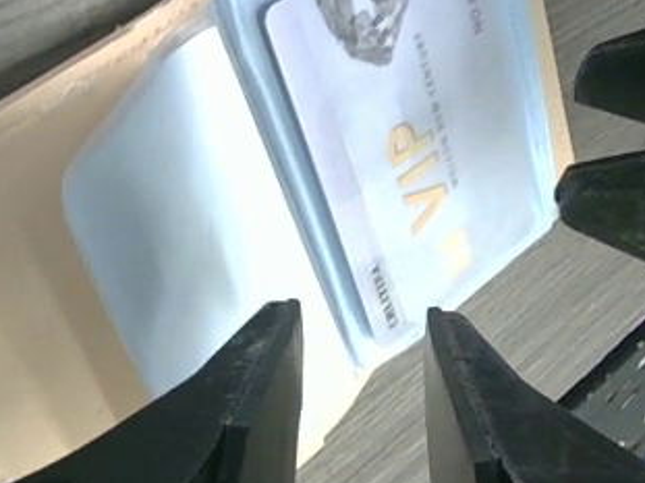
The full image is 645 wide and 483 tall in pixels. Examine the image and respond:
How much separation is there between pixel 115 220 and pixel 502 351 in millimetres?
135

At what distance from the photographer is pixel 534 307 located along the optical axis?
0.849ft

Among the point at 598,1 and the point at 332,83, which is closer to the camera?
the point at 332,83

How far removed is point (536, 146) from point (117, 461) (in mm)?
158

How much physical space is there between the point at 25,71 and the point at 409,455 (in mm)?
146

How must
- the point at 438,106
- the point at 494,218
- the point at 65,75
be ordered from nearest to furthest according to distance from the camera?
the point at 65,75 < the point at 438,106 < the point at 494,218

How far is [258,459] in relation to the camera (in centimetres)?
10.0

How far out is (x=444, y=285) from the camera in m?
0.21

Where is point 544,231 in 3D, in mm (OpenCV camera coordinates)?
(58, -3, 230)

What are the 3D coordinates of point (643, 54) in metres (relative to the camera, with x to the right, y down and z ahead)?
(0.062, -0.036, 0.168)

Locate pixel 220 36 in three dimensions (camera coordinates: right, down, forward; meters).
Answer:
(-0.018, -0.037, 0.160)

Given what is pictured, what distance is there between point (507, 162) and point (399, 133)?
0.120 feet

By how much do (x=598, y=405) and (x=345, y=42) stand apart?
185mm

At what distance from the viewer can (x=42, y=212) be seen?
0.15 metres

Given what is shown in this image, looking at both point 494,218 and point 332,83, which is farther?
point 494,218

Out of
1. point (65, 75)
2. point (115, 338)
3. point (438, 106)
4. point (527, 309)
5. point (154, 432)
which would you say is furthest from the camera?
point (527, 309)

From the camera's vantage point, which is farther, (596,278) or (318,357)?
(596,278)

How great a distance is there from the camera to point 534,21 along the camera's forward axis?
0.22 meters

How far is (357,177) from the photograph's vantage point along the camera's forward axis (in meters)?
0.18

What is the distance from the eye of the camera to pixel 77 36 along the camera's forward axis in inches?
5.76

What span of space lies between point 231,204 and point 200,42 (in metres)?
0.03

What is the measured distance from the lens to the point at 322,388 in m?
0.20

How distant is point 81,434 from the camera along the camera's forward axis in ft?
0.56
